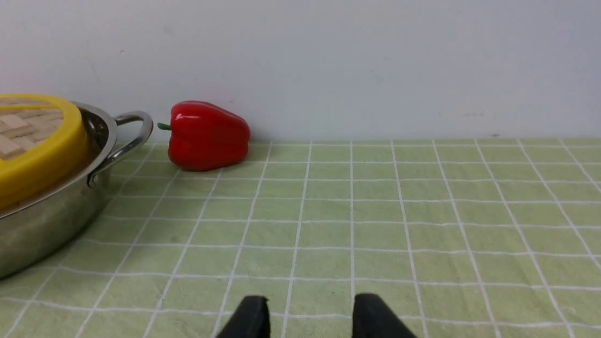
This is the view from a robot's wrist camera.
- Find the true width of the red bell pepper.
[A] 5.5 cm
[B] 3.7 cm
[C] 12.7 cm
[D] 8.4 cm
- D
- Estimate, in the real 3D scene, the distance from the red bell pepper located at [209, 135] to the pot located at [19, 238].
[A] 39.4 cm
[B] 20.7 cm
- B
- Depth reading at the pot?
[A] 47.8 cm
[B] 23.7 cm
[C] 16.7 cm
[D] 33.7 cm
- D
